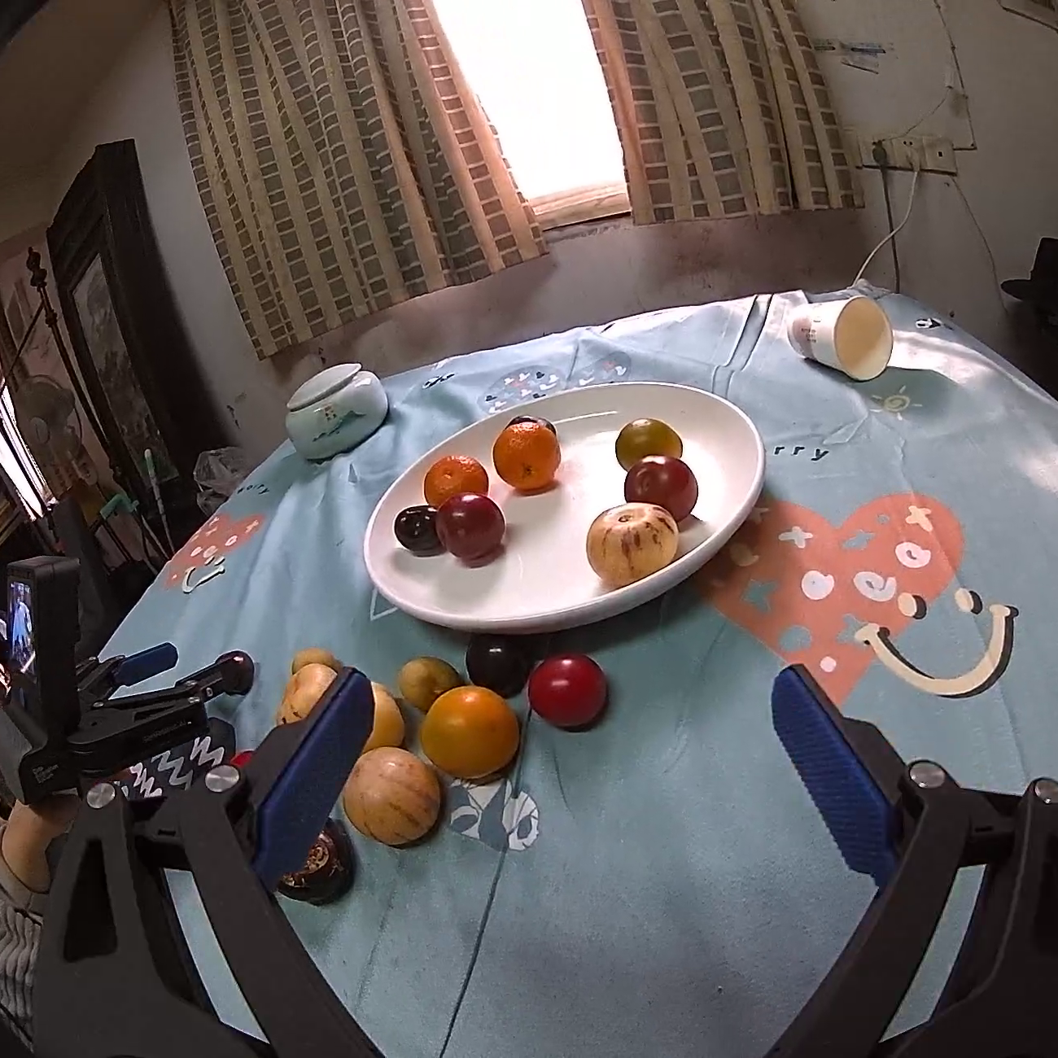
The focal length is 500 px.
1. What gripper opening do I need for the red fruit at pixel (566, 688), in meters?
about 0.032 m
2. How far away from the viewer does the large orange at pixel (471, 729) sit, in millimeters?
about 179 mm
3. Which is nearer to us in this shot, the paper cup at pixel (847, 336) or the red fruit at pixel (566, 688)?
the red fruit
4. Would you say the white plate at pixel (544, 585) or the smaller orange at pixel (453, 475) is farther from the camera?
the smaller orange
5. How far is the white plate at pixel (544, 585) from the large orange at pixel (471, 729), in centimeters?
about 10.3 cm
